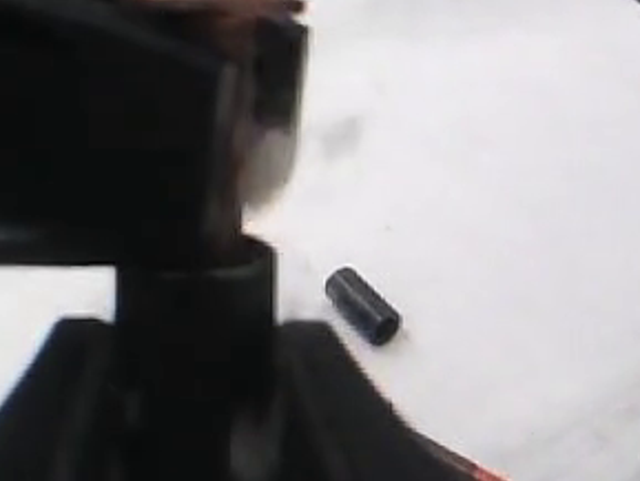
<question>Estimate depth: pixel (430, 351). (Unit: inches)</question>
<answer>19.0in.</answer>
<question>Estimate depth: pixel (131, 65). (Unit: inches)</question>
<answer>3.9in.</answer>
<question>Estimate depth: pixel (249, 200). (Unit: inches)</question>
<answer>4.7in.</answer>
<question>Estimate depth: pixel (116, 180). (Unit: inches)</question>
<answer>4.1in.</answer>
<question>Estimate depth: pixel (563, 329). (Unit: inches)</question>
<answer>19.1in.</answer>
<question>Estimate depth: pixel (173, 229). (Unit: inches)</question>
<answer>4.1in.</answer>
